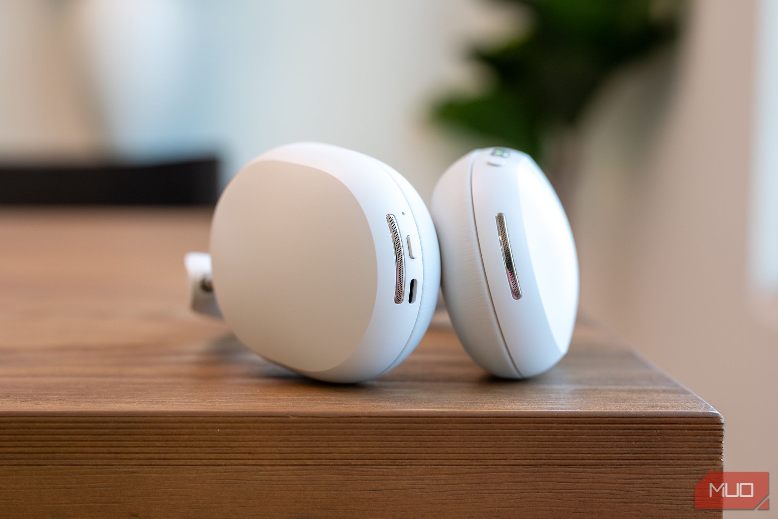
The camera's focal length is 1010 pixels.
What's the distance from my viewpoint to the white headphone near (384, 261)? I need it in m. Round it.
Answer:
Roughly 0.39 m.
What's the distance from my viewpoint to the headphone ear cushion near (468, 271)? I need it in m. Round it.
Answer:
Roughly 0.40 m.
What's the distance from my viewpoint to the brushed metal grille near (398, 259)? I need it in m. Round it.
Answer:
Roughly 0.39 m.
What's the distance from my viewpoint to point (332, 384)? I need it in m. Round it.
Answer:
Roughly 0.42 m.
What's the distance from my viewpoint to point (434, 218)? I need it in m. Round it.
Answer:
Roughly 0.42 m.
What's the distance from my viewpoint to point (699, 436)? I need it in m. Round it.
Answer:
Roughly 0.38 m.
